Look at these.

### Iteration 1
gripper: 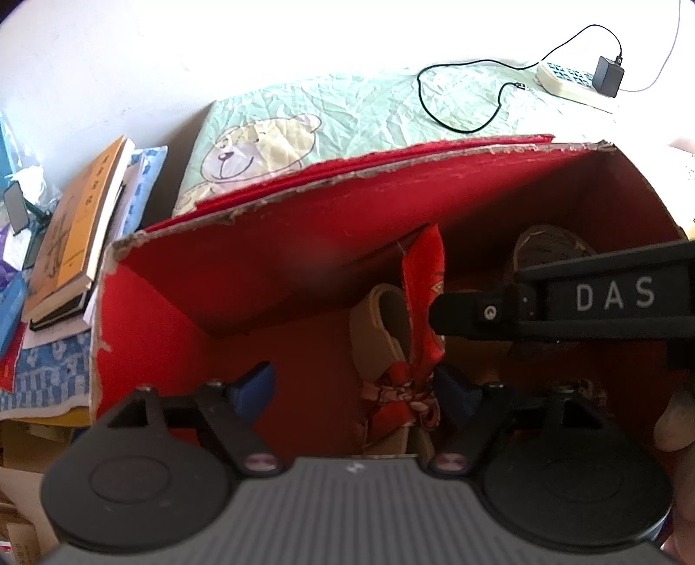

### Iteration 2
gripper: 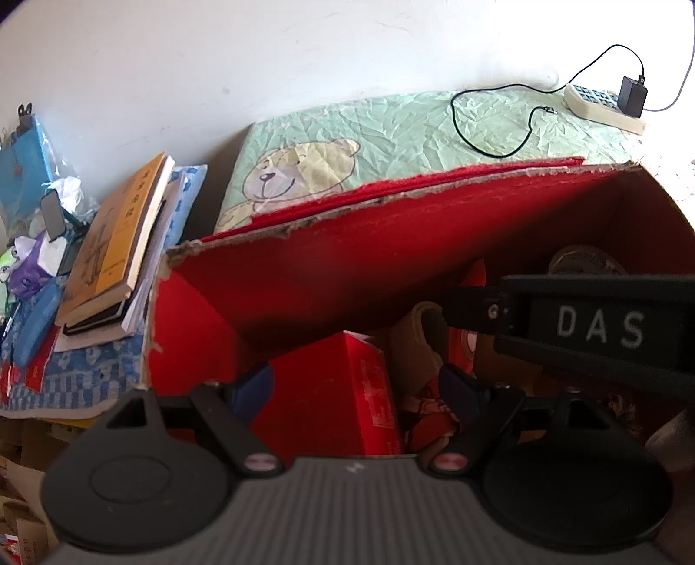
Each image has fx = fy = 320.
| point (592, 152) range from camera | 14 inches |
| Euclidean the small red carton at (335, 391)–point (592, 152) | 19 inches |
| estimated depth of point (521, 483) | 2 inches |
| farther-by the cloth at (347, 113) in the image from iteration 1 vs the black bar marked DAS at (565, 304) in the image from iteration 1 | 12 inches |
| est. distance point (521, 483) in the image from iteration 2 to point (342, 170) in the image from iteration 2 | 15 inches |
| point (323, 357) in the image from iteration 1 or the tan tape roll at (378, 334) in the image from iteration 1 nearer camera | the tan tape roll at (378, 334) in the image from iteration 1 |
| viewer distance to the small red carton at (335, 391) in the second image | 6 inches |
